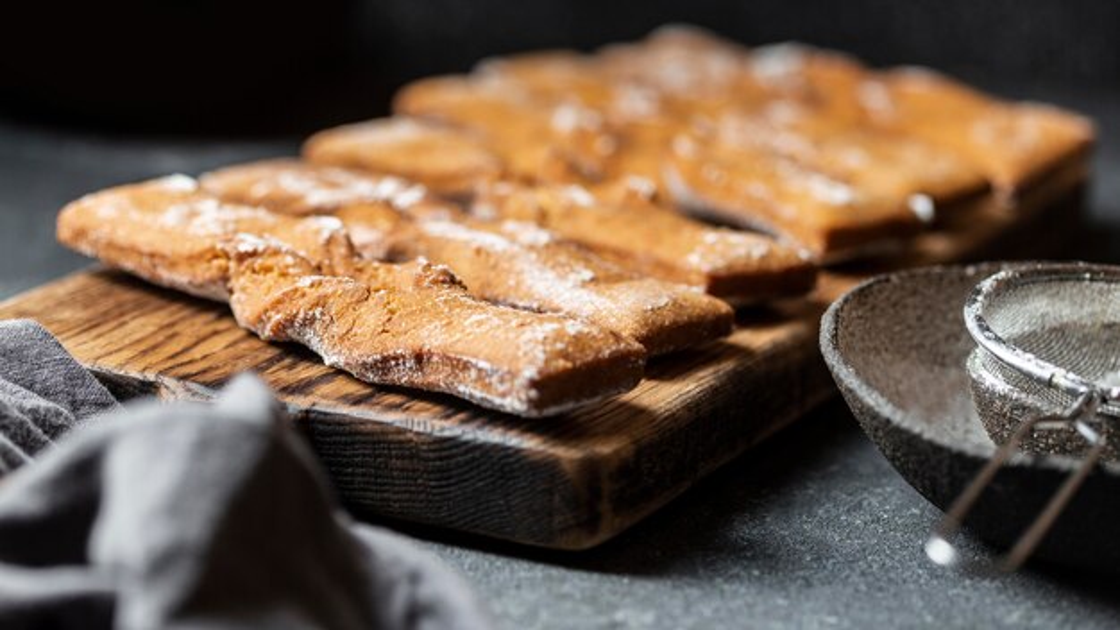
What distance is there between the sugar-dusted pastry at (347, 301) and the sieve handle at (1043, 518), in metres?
Roughly 0.156m.

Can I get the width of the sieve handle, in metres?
Roughly 0.016m.

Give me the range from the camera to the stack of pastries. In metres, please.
Roughly 0.561m.

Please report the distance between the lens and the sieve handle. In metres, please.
Roughly 0.415m.

